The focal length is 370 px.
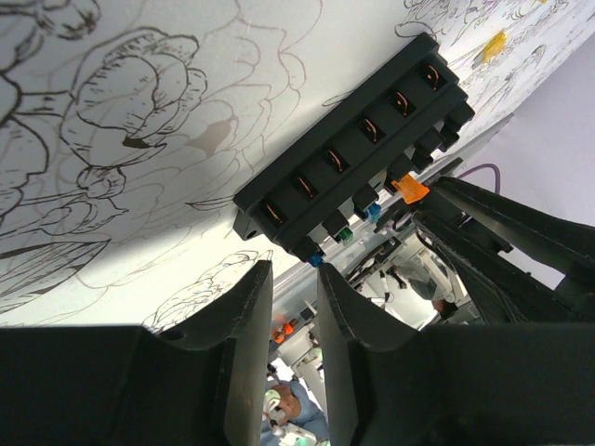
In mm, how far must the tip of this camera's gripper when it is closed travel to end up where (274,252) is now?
97

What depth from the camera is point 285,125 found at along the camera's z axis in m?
0.117

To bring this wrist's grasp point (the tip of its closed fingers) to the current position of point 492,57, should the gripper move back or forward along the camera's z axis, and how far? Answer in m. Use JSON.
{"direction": "forward", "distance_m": 0.061}

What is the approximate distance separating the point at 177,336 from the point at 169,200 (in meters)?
0.047

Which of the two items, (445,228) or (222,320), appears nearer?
(222,320)

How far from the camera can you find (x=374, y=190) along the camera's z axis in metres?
0.136

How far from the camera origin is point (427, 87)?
13.2 cm

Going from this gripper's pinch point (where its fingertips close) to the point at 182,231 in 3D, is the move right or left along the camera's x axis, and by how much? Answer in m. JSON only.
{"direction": "left", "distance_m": 0.034}

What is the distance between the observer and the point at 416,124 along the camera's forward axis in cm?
13.3

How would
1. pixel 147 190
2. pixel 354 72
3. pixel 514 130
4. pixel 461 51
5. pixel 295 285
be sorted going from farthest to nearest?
pixel 514 130 > pixel 295 285 > pixel 461 51 > pixel 354 72 > pixel 147 190

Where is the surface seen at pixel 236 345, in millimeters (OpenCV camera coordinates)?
(-12, 24, 71)

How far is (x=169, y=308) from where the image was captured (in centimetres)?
18.7

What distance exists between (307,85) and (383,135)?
40 mm

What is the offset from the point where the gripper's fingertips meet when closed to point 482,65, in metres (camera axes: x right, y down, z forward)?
(0.122, -0.118, 0.076)

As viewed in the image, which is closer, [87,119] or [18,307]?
[87,119]

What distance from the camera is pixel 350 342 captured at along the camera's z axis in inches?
2.58

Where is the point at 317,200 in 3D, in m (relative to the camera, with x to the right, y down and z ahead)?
(0.007, -0.009, 0.134)

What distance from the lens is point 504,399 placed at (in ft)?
0.099

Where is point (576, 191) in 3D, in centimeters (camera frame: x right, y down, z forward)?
(50.8, -5.9, 65.5)

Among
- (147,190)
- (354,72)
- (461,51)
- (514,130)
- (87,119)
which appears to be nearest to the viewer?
(87,119)

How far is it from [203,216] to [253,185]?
0.069ft

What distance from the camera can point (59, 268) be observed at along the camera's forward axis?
95 millimetres

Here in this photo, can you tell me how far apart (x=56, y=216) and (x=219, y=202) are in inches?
2.22

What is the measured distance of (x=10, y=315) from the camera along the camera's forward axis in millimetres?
96

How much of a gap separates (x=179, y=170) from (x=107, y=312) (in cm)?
7.5

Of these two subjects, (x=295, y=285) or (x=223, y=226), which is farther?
(x=295, y=285)
